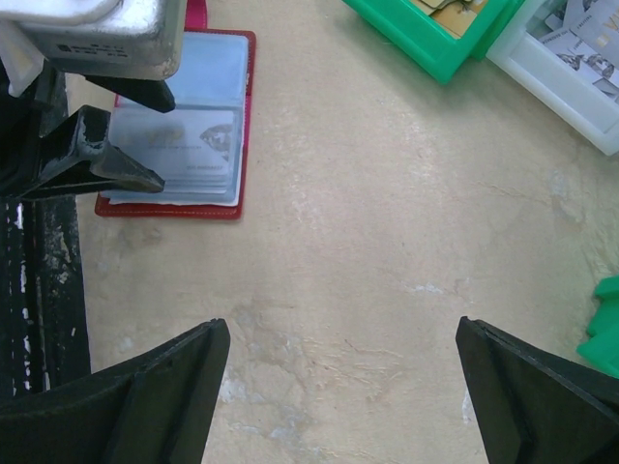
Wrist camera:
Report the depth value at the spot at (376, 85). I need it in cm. 33.6 cm
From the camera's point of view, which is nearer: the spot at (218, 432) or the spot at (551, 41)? The spot at (218, 432)
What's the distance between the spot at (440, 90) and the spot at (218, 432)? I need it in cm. 30.1 cm
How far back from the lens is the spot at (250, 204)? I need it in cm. 31.4 cm
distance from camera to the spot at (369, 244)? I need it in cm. 30.3 cm
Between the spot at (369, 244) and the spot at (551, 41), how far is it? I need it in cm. 22.6 cm
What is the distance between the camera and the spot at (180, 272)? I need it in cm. 30.4 cm
